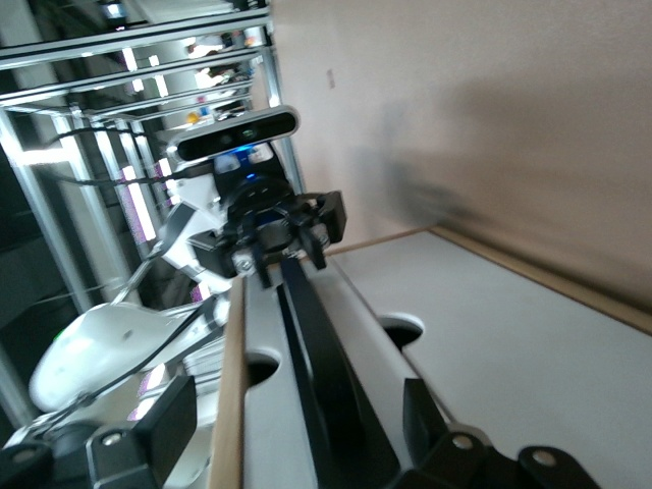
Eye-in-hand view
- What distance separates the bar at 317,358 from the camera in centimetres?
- Relative to the camera, the bar at 317,358 sits at a depth of 14.7 centimeters.
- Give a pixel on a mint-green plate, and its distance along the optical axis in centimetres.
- I can't see the mint-green plate here.
